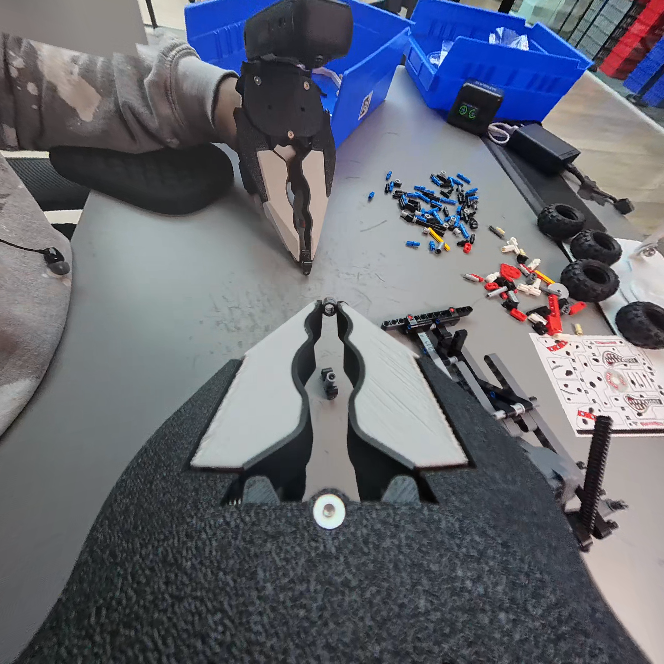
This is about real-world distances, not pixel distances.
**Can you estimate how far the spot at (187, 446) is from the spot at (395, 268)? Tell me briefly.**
Somewhere around 29.0 cm.

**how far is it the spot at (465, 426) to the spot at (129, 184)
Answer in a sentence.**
It's about 37.4 cm.

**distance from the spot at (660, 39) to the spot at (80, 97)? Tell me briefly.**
Around 588.0 cm.

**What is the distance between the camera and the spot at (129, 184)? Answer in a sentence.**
The depth is 29.0 cm.

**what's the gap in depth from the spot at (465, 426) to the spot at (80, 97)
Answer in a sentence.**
It's 19.7 cm deeper.

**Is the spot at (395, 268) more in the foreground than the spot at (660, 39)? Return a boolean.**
True

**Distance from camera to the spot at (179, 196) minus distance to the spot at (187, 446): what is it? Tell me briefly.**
Around 22.9 cm deeper.

